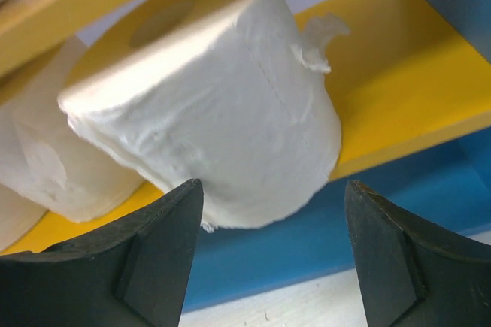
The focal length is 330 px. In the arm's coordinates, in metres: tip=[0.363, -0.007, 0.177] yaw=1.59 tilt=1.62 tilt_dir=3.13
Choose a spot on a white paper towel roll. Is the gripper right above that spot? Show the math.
White paper towel roll: at (206, 108)
Going straight down, the gripper lands at: (300, 220)
Gap right in the picture: about -0.005 m
Gap up in the picture: about 0.004 m
Picture right, in the arm's axes = (cos(yaw), sin(yaw)) = (cos(1.59), sin(1.59)) = (-0.019, 1.000)
Picture up, in the arm's axes = (-sin(yaw), cos(yaw)) = (-1.000, -0.019)
Move = gap right * picture right + gap up * picture up = -0.005 * (-0.019, 1.000) + 0.004 * (-1.000, -0.019) = (-0.004, -0.005) m
Target = tip + move = (0.363, -0.007) + (-0.004, -0.005) = (0.359, -0.012) m
Distance to move = sqrt((-0.004)^2 + (-0.005)^2) = 0.006 m
Lined up (within 0.02 m)? 0.006 < 0.02, so yes
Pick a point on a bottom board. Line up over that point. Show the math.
Bottom board: at (250, 262)
Going straight down, the gripper lands at: (300, 220)
Gap right in the picture: about -0.102 m
Gap up in the picture: about 0.048 m, after correcting for the viewing angle (in raw pixels, the point is below the landing spot)
Picture right, in the arm's axes = (cos(yaw), sin(yaw)) = (cos(1.59), sin(1.59)) = (-0.019, 1.000)
Picture up, in the arm's axes = (-sin(yaw), cos(yaw)) = (-1.000, -0.019)
Move = gap right * picture right + gap up * picture up = -0.102 * (-0.019, 1.000) + 0.048 * (-1.000, -0.019) = (-0.046, -0.103) m
Target = tip + move = (0.363, -0.007) + (-0.046, -0.103) = (0.317, -0.110) m
Distance to move = sqrt((-0.046)^2 + (-0.103)^2) = 0.113 m
Lined up already (within 0.02 m)? 0.113 >= 0.02, so no
